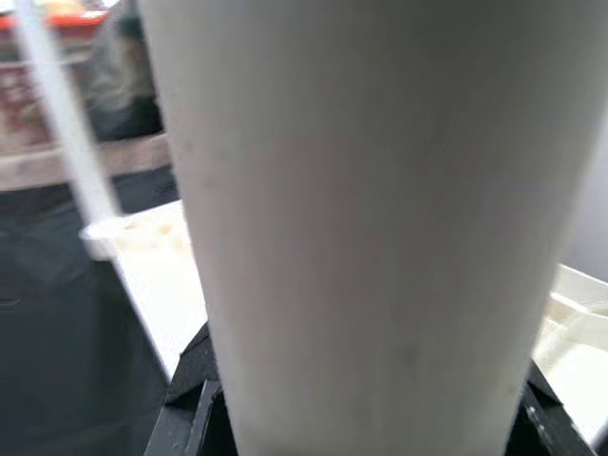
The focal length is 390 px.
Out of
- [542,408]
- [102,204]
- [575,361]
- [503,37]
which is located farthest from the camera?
[102,204]

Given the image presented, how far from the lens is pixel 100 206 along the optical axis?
46.3cm

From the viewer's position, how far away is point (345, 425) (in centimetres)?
6.0

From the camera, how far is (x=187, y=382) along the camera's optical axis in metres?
0.068

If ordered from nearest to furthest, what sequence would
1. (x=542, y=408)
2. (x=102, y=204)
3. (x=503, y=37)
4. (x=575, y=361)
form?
(x=503, y=37)
(x=542, y=408)
(x=575, y=361)
(x=102, y=204)

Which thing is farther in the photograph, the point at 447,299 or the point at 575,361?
the point at 575,361

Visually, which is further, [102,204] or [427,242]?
[102,204]

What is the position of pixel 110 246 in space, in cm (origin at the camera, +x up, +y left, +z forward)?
(-3.0, 23.4, 46.2)

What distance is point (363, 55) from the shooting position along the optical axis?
0.039 metres

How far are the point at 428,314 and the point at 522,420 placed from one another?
0.033 meters

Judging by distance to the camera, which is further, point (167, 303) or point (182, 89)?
point (167, 303)

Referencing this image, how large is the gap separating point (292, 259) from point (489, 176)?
25 millimetres

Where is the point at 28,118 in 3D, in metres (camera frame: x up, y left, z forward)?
(0.231, 0.618, 0.855)

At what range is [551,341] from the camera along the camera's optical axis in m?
0.305

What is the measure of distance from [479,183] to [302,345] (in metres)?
0.031

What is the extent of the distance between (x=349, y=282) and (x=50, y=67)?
17.86 inches

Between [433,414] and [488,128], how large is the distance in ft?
0.142

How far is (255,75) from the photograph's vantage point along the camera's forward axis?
42mm

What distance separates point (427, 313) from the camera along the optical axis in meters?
0.050

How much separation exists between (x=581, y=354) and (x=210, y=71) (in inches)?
14.04

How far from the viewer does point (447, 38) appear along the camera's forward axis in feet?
0.125

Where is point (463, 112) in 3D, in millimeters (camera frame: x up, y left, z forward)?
(12, -17, 41)

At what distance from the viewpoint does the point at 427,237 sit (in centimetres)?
4.5
